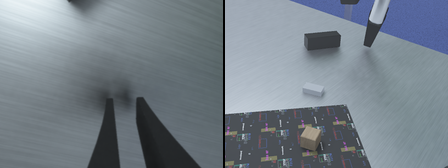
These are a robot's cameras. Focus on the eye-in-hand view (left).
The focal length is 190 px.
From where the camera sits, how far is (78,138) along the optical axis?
0.12m

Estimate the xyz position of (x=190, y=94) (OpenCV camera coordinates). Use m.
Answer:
(0.053, 0.007, 0.132)

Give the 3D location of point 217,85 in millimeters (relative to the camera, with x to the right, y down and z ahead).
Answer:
(71, 0, 133)

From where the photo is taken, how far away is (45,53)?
107mm

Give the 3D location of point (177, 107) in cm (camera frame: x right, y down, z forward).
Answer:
(4.3, 1.5, 13.2)

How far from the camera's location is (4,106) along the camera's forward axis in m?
0.11

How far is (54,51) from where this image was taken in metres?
0.11

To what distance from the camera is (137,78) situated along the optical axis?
0.12 meters

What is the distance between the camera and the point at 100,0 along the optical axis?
0.10 m

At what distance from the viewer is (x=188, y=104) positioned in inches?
5.25

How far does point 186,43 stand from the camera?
12.2 centimetres

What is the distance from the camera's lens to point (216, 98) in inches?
5.35
